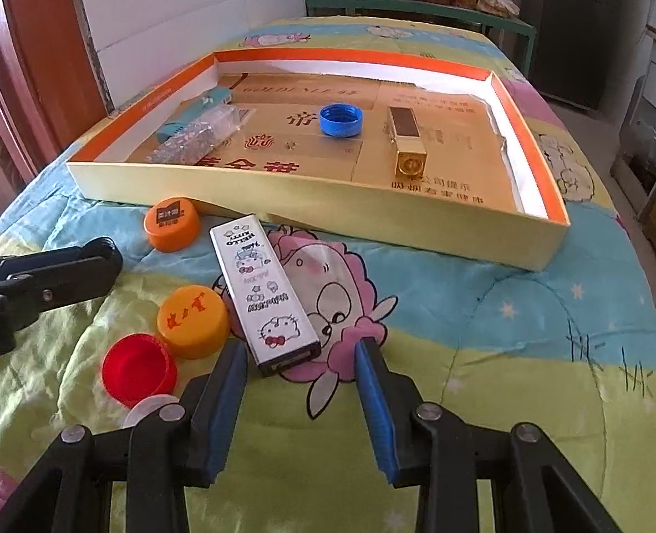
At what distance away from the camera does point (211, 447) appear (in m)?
0.069

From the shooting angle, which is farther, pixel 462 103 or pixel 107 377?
pixel 462 103

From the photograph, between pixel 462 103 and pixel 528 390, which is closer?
pixel 528 390

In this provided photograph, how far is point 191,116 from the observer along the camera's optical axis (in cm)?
23.8

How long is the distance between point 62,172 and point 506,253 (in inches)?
13.34

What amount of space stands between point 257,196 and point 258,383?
0.088 meters

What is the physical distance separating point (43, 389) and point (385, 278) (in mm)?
172

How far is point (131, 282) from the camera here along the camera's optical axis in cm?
15.1

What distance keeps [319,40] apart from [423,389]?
51.9 cm

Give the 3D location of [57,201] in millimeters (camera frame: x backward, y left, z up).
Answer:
(-200, 209, 50)

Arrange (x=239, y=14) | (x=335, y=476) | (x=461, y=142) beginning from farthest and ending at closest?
(x=239, y=14)
(x=461, y=142)
(x=335, y=476)

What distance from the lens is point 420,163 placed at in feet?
0.624

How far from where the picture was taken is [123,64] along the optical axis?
306 millimetres

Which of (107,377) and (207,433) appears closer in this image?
(207,433)

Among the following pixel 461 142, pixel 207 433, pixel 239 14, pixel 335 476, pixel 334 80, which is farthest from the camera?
pixel 239 14

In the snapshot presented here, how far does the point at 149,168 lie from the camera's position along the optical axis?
0.529ft

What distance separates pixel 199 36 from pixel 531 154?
0.525 metres

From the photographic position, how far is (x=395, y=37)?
18.22 inches

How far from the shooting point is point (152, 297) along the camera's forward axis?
0.146 m

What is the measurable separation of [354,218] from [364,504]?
0.397 feet

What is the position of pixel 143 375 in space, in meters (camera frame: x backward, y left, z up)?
(-0.118, 0.073, -0.045)

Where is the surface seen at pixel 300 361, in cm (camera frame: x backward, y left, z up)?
(-12.6, 1.0, -3.6)

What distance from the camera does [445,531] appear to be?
0.044 metres
